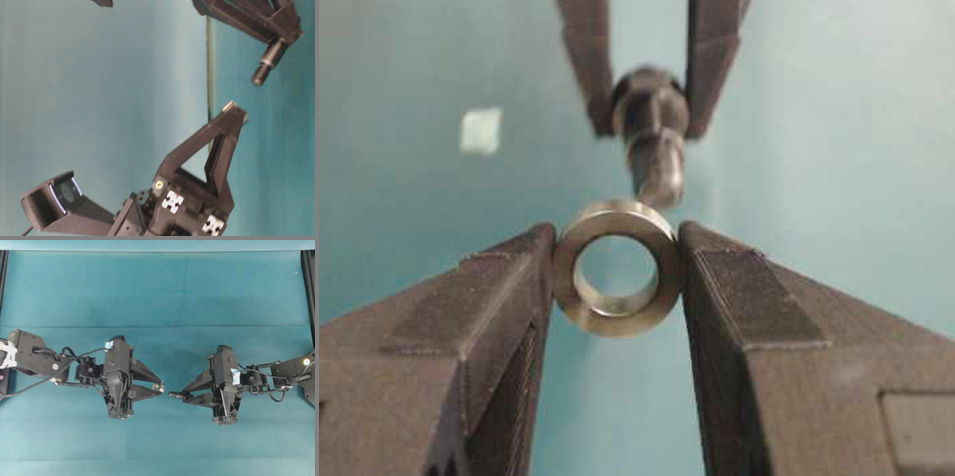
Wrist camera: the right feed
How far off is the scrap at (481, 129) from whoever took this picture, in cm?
29.2 cm
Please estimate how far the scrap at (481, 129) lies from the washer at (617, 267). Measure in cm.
6.8 cm
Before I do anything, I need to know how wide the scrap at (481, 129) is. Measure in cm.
1.4 cm
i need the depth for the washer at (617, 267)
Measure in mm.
274 mm
